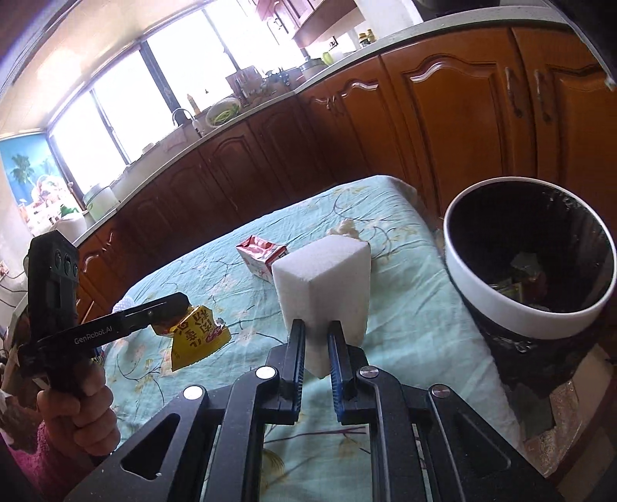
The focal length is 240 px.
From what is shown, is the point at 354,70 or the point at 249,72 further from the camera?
the point at 249,72

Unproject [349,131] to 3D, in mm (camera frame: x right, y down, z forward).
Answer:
(173, -647, 1011)

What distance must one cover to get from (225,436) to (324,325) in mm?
77

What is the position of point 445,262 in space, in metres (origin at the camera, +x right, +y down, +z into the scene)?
(0.129, -0.003, 0.208)

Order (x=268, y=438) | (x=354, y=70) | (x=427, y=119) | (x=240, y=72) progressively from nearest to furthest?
1. (x=268, y=438)
2. (x=427, y=119)
3. (x=354, y=70)
4. (x=240, y=72)

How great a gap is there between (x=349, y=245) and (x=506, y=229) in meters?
0.255

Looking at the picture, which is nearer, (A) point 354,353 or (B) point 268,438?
(A) point 354,353

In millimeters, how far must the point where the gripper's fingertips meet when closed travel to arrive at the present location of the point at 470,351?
115

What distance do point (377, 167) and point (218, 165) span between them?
0.963 metres

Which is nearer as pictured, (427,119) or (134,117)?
(427,119)

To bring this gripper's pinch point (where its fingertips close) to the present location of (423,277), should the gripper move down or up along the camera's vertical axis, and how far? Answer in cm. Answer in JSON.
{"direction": "up", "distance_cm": 2.5}

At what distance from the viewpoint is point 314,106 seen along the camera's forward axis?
3.757ft

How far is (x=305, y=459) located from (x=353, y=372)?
110 mm

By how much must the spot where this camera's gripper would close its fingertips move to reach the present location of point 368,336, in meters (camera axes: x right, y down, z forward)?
(0.044, 0.022, 0.057)

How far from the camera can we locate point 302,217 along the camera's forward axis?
409 mm

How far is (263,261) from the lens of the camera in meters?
0.257

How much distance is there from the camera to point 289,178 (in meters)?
1.508

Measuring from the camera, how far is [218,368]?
228 millimetres

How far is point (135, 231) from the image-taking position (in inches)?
50.87

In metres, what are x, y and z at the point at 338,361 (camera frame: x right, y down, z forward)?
(0.009, 0.036, 0.083)

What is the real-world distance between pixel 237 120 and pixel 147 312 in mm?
1440

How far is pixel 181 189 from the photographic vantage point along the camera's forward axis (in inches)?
51.28

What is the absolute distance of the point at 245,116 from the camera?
47.97 inches

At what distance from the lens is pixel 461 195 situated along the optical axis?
0.716 feet

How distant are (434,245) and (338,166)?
132.7 cm

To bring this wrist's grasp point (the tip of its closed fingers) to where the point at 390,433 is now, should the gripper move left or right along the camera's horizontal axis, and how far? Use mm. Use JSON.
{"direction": "right", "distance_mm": 19}

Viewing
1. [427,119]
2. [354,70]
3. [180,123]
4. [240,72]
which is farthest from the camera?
[180,123]
